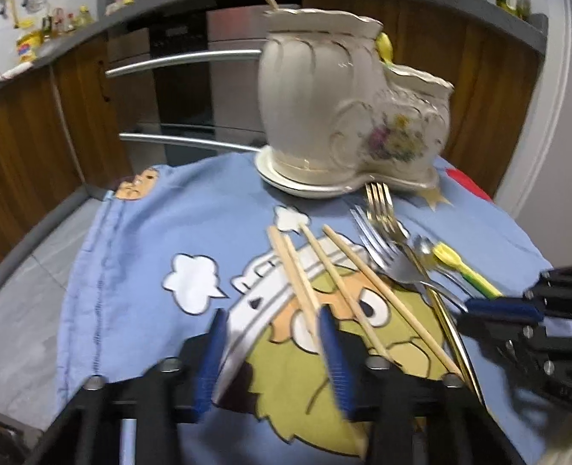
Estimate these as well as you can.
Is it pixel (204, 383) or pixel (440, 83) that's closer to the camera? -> Pixel (204, 383) sits closer.
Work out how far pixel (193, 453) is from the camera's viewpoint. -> Around 8.0 cm.
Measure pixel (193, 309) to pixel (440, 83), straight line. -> It comes to 23.7 cm.
